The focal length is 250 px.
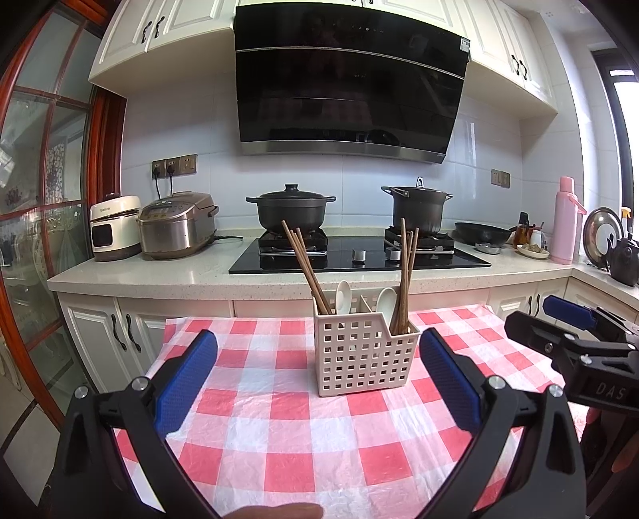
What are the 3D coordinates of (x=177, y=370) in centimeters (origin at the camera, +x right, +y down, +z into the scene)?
(-5.5, 4.2, 7.8)

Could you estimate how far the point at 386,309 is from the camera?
0.37 metres

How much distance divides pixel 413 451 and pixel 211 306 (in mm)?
524

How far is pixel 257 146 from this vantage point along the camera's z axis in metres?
0.91

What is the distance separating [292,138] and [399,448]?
39.58 inches

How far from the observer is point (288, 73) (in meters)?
0.69

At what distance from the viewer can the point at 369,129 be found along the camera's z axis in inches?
34.71

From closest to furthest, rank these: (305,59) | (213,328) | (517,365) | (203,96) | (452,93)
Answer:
(517,365)
(213,328)
(305,59)
(452,93)
(203,96)

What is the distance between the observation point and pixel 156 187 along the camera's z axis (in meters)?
0.99

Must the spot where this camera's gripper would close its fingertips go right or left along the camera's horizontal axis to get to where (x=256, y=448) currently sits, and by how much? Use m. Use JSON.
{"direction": "left", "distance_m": 0.078}

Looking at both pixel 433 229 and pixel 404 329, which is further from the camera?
pixel 433 229

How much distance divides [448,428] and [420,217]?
2.215ft

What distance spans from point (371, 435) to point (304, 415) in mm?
99

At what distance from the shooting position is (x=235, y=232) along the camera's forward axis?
1078 millimetres

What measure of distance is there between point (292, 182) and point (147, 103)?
36.83 inches

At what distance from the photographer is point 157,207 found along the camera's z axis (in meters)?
0.69

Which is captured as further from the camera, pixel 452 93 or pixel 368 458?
pixel 452 93

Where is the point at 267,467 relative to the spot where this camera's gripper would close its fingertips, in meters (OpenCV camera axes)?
(-0.060, 0.206, 0.080)

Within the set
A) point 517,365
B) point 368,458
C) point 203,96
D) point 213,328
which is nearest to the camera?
point 368,458

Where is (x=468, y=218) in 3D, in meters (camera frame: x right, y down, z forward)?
(0.832, -0.248, 1.173)

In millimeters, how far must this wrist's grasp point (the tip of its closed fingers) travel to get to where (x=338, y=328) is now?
177

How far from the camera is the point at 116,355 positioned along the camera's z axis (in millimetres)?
585

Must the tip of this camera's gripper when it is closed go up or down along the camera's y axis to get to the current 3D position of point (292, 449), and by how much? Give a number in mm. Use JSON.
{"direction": "down", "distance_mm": 197}

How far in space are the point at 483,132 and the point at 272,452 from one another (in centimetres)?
162.5

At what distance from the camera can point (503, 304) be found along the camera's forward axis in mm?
660

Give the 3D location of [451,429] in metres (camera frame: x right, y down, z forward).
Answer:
(0.183, 0.230, 0.246)

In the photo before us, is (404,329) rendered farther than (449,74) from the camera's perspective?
No
